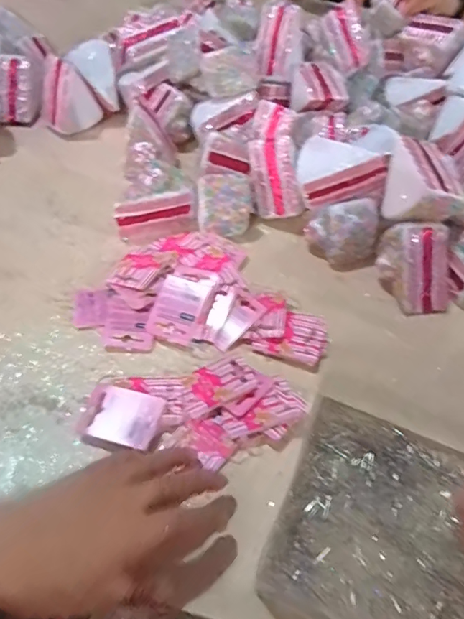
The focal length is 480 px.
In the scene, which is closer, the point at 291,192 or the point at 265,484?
the point at 265,484

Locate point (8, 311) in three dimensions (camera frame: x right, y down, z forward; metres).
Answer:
(-0.218, 0.002, 0.464)

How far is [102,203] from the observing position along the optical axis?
0.566m

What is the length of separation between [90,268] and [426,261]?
0.348 metres

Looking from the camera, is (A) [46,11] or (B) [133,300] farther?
(A) [46,11]

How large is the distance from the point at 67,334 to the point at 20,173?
0.277 meters

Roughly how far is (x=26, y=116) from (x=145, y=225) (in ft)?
0.980

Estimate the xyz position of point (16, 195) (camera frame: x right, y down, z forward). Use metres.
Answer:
(-0.261, -0.138, 0.576)

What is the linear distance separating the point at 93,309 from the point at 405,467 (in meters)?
0.315

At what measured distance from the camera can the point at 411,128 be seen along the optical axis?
67.7 cm

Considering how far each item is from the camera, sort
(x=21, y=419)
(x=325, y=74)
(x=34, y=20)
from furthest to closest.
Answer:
(x=34, y=20) → (x=325, y=74) → (x=21, y=419)

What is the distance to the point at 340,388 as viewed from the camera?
43.5 centimetres

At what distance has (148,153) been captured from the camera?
583 millimetres

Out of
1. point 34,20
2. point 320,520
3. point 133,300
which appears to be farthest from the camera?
point 34,20

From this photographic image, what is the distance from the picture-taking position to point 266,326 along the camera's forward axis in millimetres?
459

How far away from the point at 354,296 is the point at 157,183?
0.246 meters

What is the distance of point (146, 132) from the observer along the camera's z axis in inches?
22.54

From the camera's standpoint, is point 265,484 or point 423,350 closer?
point 265,484

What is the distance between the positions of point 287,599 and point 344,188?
0.399m

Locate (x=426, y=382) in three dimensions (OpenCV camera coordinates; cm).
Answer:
(18.6, 7.0, 45.7)

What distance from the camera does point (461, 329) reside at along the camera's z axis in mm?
489

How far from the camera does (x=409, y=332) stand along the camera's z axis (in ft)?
1.607

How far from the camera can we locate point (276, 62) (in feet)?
2.126
